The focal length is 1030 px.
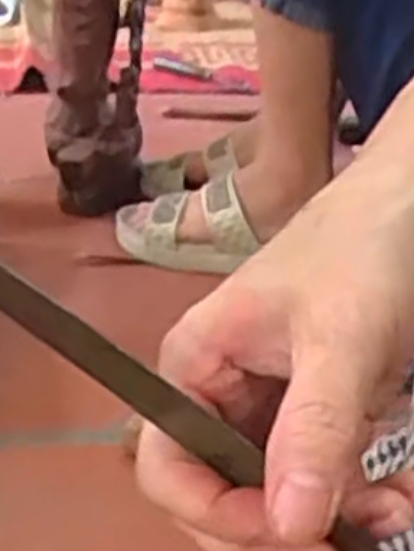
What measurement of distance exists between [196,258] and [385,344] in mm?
738

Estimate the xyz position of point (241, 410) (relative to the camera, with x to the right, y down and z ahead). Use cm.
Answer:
(1.0, 3.8, 28.9)

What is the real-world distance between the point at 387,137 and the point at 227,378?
0.305 ft

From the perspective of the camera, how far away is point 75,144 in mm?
1056

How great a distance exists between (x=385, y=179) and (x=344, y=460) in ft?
0.301

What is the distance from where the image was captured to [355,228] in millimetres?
289

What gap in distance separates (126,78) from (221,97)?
16.71 inches

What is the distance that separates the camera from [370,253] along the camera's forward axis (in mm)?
281

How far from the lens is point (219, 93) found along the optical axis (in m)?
1.513

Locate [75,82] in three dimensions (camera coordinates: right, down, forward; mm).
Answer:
(-129, -188, 1021)

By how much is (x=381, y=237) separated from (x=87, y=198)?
819mm

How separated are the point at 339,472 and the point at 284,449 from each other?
0.015 metres

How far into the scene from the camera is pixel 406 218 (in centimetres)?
28.7

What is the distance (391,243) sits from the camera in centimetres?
28.2

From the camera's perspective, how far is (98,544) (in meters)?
0.665

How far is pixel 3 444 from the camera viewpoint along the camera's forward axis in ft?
2.415

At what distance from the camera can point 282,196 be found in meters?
0.975

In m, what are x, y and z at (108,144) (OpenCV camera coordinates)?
(-0.101, -0.134, 1.071)
